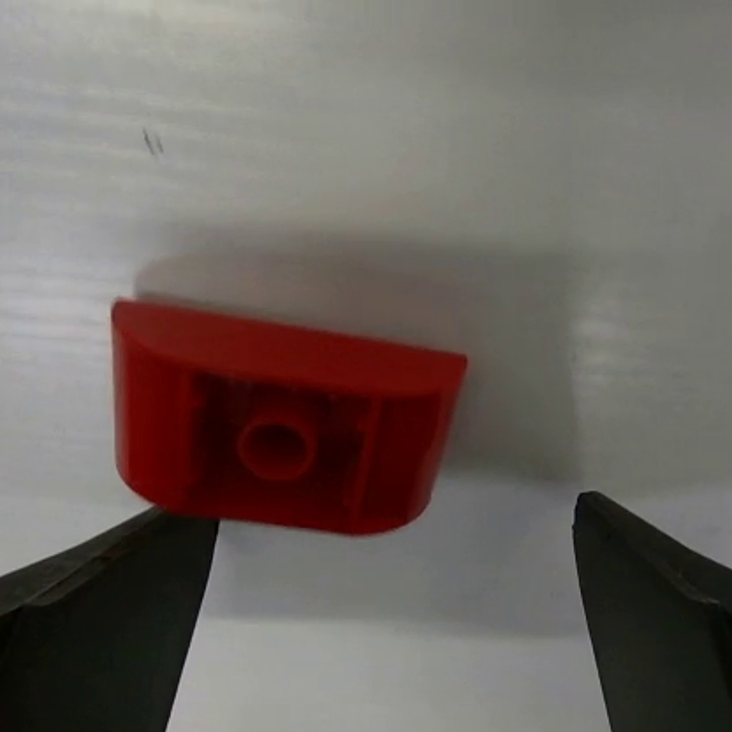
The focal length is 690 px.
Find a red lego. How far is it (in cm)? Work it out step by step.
Position in the image: (252, 421)
Edge pixels: (117, 398), (441, 454)
Size in pixels = √((441 − 117)² + (454 − 398)²) = 329 px
Physical size ≈ 5.5 cm
Depth = focal length × physical size / size in pixels = 690 × 5.5 / 329 = 11.5 cm
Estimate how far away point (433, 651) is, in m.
0.177
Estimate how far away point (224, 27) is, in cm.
10.0
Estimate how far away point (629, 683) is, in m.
0.109
